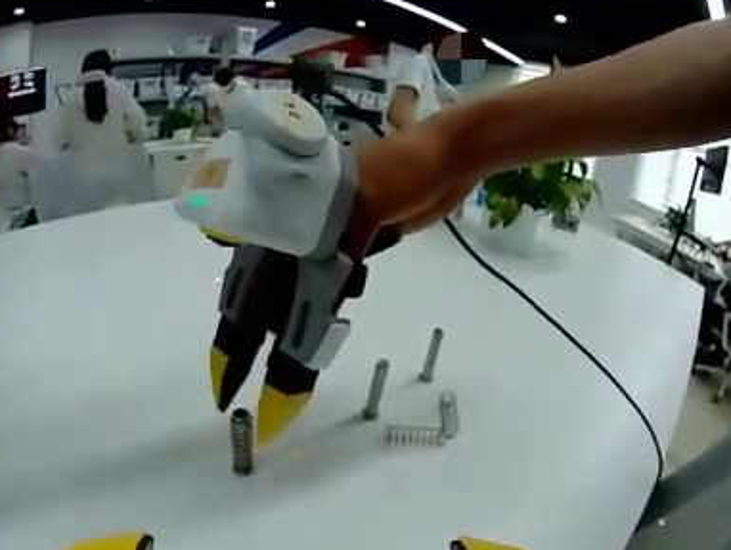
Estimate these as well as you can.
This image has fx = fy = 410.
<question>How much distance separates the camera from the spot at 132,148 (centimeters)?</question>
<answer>Approx. 119.4 centimeters</answer>
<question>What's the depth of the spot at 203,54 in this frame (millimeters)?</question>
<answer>Approx. 4844 millimeters</answer>
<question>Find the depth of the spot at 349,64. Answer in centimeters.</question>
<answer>Approx. 591.7 centimeters</answer>
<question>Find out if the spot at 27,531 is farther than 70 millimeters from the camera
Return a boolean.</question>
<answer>True</answer>
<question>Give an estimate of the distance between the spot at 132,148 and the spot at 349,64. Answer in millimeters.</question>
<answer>Approx. 5605 millimeters</answer>
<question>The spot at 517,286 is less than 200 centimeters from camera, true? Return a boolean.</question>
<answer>True</answer>
